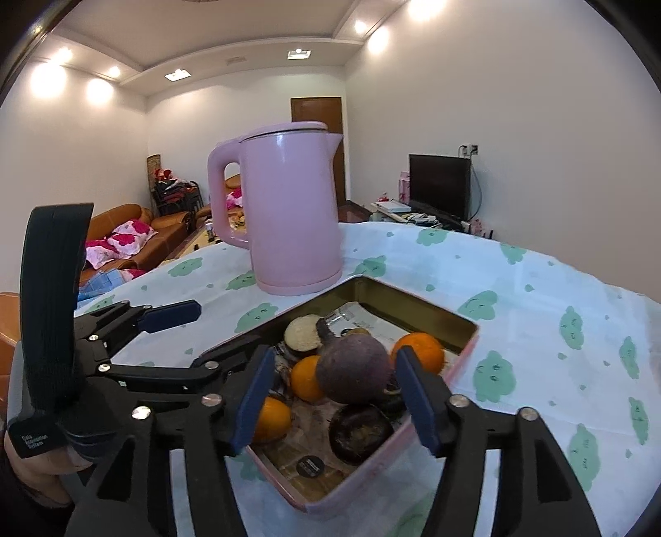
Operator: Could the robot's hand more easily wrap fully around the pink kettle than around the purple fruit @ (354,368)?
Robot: no
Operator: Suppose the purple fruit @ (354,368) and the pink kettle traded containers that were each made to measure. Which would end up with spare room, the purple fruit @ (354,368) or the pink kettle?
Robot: the purple fruit
